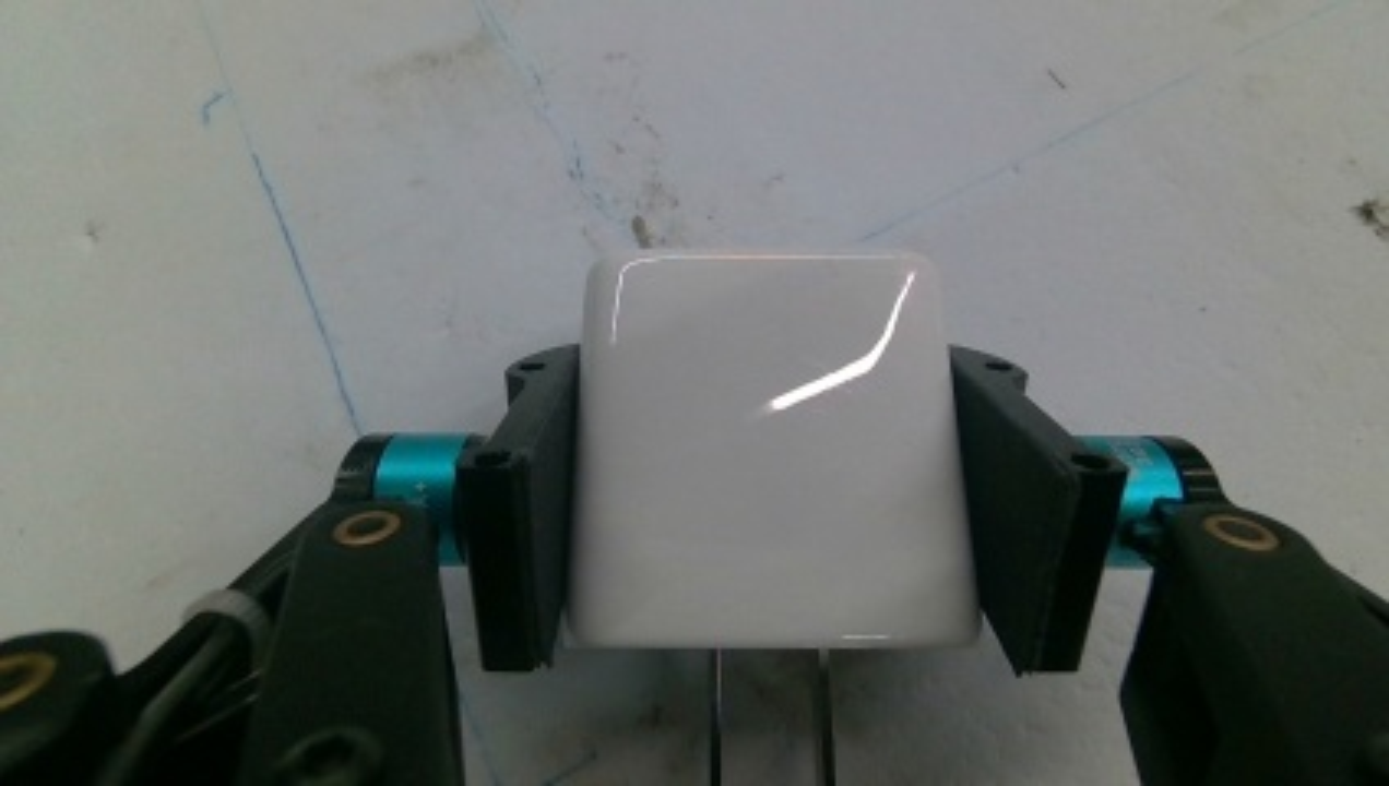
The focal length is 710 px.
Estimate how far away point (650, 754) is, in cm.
9.7
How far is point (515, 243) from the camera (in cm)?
12.9
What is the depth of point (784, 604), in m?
0.071
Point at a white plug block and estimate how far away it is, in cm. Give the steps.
Position in the image: (774, 532)
Edge pixels: (773, 257), (773, 646)
Apparent size = 646 - 257 = 389 px
Actual size ≈ 4.3 cm
Distance from the camera = focal length * actual size / apparent size = 710 * 4.3 / 389 = 7.8 cm
